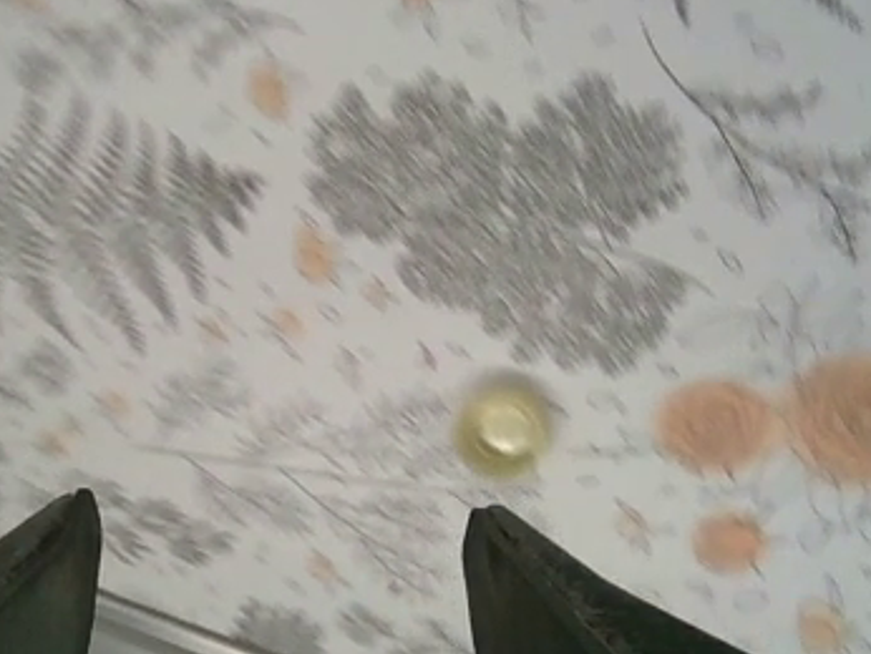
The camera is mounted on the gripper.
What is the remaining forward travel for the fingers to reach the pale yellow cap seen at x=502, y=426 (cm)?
12.6
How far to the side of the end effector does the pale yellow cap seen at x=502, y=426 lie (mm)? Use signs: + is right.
72
